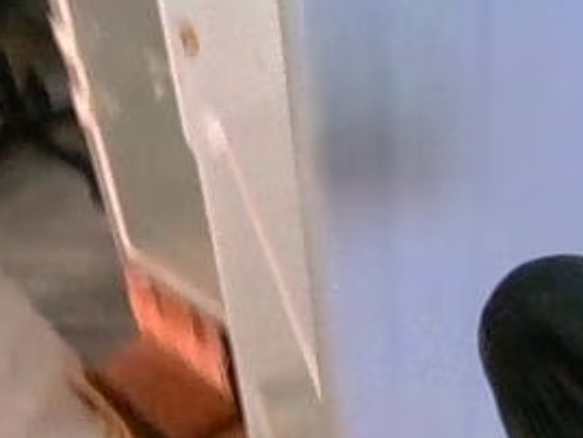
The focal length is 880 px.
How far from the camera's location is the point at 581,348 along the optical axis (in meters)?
0.084

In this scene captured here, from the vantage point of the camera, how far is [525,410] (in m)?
0.093

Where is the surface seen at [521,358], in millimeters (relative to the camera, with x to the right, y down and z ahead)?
(23, 15, 94)

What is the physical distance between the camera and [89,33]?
32.25 inches

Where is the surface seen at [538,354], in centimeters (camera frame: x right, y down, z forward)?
(2.4, 1.4, 9.1)

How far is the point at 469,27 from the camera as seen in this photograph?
0.528 feet

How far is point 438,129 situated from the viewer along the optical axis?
0.169m

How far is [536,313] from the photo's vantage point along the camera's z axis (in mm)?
91

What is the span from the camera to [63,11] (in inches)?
31.54

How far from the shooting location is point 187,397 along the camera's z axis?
3.356ft

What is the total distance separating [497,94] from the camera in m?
0.167
